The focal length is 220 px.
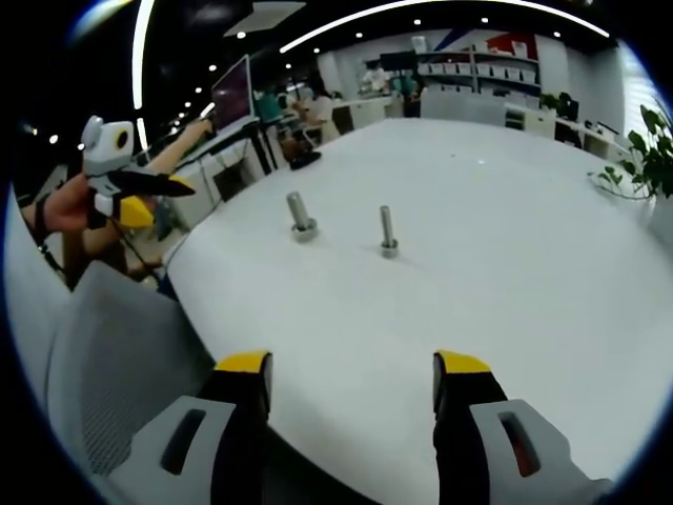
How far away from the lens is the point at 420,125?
78.9 cm

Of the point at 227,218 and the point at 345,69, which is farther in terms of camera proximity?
the point at 345,69

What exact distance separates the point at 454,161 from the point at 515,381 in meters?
0.462

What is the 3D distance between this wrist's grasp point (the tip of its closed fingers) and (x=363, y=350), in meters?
0.055

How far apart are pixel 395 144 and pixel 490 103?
65.0 centimetres

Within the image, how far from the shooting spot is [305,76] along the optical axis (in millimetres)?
3195

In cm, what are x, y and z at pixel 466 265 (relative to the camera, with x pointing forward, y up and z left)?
(21.5, -0.9, -13.2)

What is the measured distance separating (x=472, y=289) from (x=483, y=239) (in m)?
0.084

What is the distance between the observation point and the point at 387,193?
369 millimetres

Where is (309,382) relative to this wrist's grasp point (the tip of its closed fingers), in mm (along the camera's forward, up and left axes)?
(38, -42, 32)

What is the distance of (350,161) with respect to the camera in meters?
0.543

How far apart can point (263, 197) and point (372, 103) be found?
3.139 m

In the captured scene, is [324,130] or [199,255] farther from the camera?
[324,130]

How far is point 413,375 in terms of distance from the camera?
15.0 centimetres

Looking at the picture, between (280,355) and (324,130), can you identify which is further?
(324,130)

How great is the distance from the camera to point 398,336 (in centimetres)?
17.9

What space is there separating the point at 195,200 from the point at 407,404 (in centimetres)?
240.4

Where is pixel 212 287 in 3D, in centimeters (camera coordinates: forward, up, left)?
(28.4, -4.5, 19.1)

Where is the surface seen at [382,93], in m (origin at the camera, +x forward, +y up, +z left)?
(3.281, 3.039, -0.709)

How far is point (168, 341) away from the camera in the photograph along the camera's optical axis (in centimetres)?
21.6

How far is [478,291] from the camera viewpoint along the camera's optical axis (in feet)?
0.617

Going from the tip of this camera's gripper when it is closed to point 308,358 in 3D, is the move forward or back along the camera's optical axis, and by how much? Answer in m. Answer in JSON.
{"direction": "forward", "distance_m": 0.055}

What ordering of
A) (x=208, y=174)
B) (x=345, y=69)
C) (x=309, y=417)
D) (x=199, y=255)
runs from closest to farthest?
(x=309, y=417), (x=199, y=255), (x=208, y=174), (x=345, y=69)

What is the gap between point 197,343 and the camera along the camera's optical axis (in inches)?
9.58

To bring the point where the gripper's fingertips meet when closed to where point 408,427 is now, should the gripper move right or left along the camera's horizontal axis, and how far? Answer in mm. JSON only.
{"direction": "right", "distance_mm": 42}

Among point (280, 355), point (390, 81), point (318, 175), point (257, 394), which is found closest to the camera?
point (257, 394)

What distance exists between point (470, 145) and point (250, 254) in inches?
24.70
